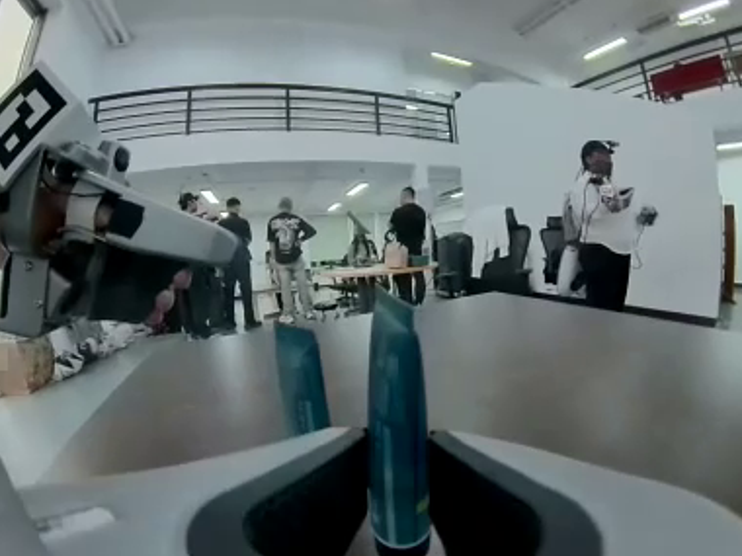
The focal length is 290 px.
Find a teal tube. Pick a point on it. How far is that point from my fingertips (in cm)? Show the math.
Where the fingertips would meet: pixel (385, 424), depth ≈ 10.7 cm
Teal tube: pixel (395, 387), depth ≈ 9.3 cm
Forward = object depth - fingertip depth = 9.3 - 10.7 = -1.4 cm
Right of the fingertips ≈ 0.4 cm
Down from the fingertips ≈ -2.0 cm
Total distance = sqrt(forward^2 + right^2 + down^2) = sqrt((-1.4)^2 + 0.4^2 + (-2.0)^2) = 2.5 cm
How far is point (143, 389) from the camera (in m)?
0.28
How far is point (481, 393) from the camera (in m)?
0.27
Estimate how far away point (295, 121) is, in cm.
408.1
